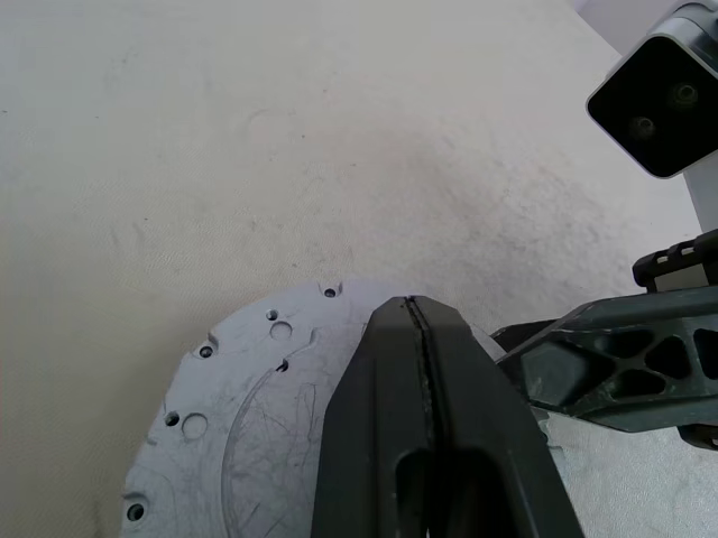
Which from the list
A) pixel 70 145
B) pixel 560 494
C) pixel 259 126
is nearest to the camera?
pixel 560 494

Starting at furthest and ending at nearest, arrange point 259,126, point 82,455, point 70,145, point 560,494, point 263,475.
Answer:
point 259,126 → point 70,145 → point 82,455 → point 263,475 → point 560,494

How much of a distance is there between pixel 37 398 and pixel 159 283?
0.043m

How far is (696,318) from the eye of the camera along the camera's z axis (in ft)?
0.295

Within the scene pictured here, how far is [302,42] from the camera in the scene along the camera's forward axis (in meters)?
0.228

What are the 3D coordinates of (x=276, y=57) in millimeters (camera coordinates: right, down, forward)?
(-40, -104, 213)

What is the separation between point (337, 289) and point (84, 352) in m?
0.068

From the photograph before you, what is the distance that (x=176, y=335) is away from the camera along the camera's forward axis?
0.127m

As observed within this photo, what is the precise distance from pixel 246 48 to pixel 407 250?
12.3 centimetres

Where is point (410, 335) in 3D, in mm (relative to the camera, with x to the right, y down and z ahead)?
(9, 11, 79)

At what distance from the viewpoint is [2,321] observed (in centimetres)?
11.0

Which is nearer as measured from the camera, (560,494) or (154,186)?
(560,494)

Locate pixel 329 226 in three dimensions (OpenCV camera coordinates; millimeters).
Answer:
(-12, -18, 173)

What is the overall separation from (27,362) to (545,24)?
0.487 m

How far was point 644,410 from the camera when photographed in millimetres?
95

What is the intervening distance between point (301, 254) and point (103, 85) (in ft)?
0.315

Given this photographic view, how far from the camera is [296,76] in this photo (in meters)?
0.212

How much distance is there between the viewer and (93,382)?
0.366ft

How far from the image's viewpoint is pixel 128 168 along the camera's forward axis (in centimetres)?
14.8

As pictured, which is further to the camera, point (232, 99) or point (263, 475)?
point (232, 99)

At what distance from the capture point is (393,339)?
0.258 feet

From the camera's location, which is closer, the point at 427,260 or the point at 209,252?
the point at 209,252

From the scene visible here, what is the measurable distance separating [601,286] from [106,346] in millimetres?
224
